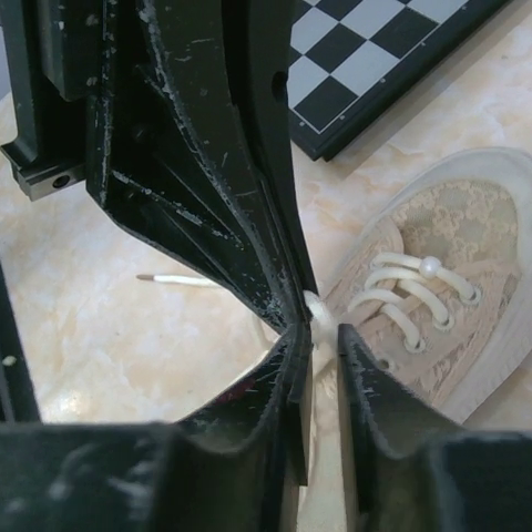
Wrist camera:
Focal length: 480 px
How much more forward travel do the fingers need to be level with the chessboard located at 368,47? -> 9.8 in along the approach axis.
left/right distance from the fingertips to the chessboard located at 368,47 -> About 1.1 in to the right, I think.
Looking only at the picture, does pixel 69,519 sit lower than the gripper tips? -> Yes.
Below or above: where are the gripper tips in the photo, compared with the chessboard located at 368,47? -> The gripper tips appear below the chessboard located at 368,47 in the photo.
